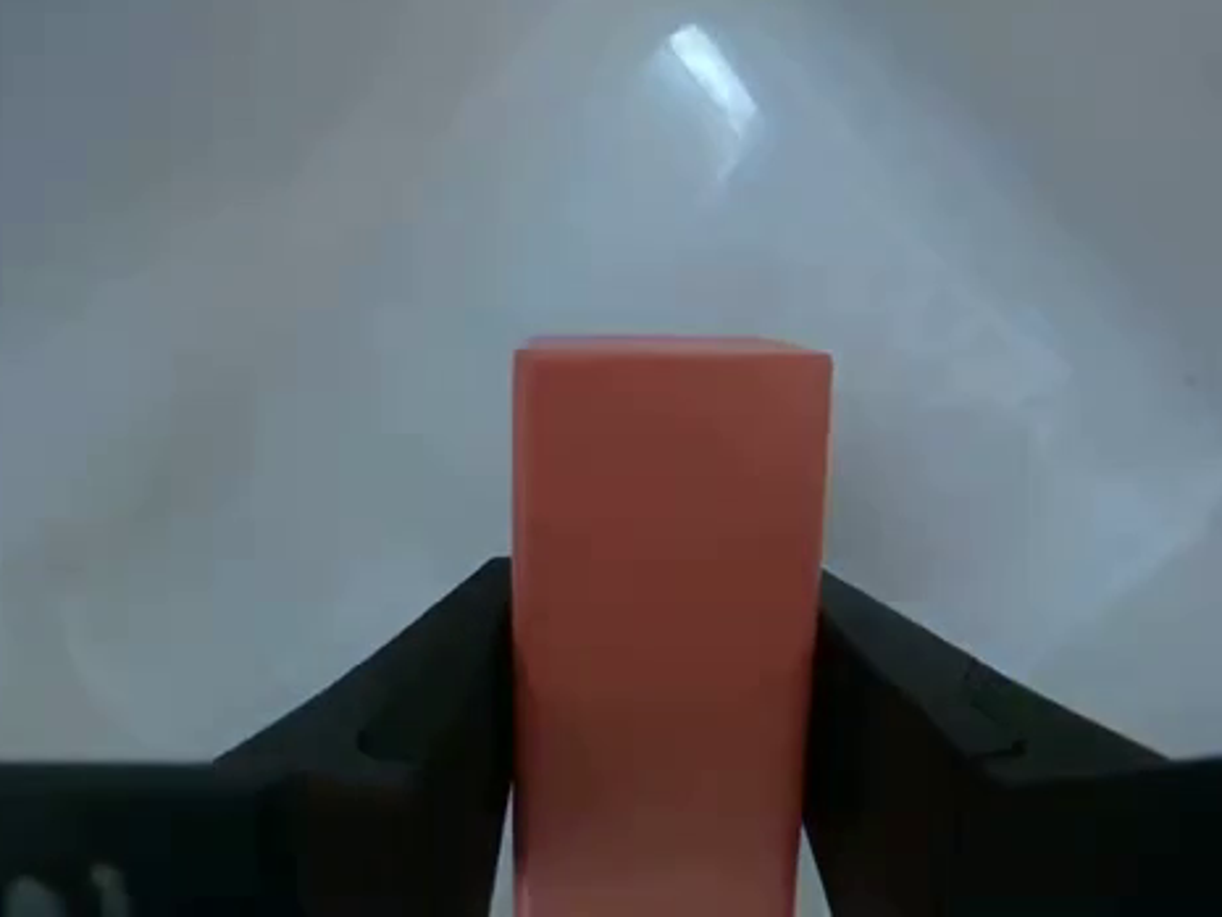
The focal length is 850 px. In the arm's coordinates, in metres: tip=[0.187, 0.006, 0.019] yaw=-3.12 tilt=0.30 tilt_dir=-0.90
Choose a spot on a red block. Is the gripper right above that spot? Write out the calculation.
Red block: at (668, 550)
Going straight down, the gripper lands at: (643, 594)
Offset right in the picture ≈ 0.005 m
Offset up in the picture ≈ 0.012 m
Picture right, in the arm's axes = (cos(yaw), sin(yaw)) = (cos(-3.12), sin(-3.12)) = (-1.000, -0.022)
Picture up, in the arm's axes = (-sin(yaw), cos(yaw)) = (0.022, -1.000)
Move = offset right × picture right + offset up × picture up = 0.005 × (-1.000, -0.022) + 0.012 × (0.022, -1.000) = (-0.005, -0.012) m
Goal = tip + move = (0.187, 0.006) + (-0.005, -0.012) = (0.182, -0.006) m
Distance to move = √((-0.005)² + (-0.012)²) = 0.013 m
Lined up (within 0.02 m)? 0.013 < 0.02, so yes
